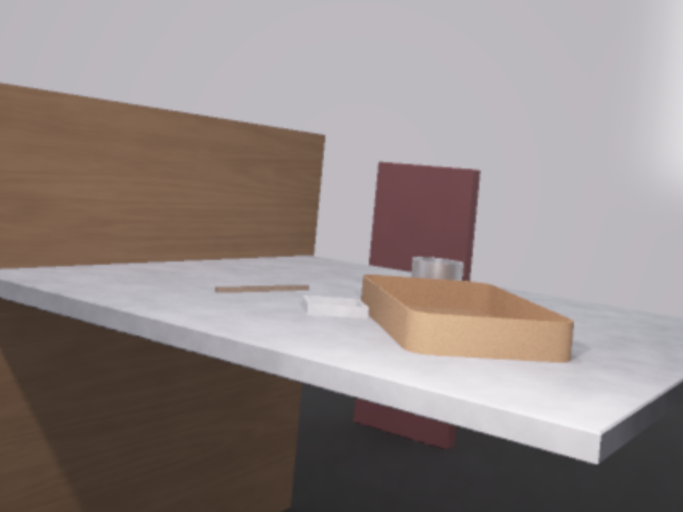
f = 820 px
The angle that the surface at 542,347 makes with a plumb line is 0 deg.
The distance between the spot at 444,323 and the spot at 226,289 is 17.7 inches.
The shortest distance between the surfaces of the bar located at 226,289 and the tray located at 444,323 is 5.5 inches.
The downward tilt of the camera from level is 6 deg.
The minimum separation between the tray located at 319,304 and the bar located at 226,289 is 4.8 inches.
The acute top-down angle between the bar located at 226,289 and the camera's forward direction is 48 deg.
